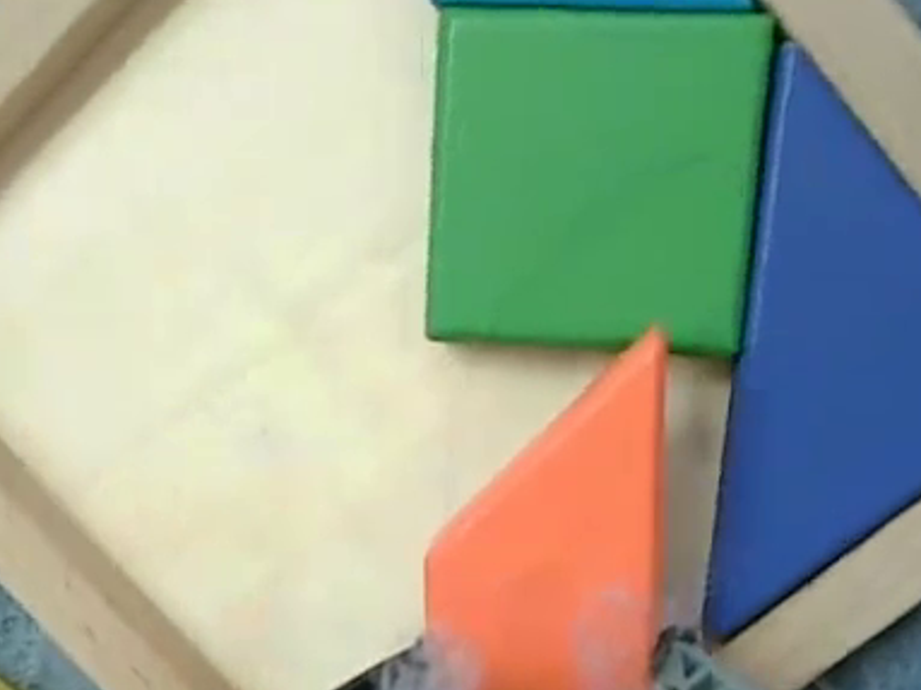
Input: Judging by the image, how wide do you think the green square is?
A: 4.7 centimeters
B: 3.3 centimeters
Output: B
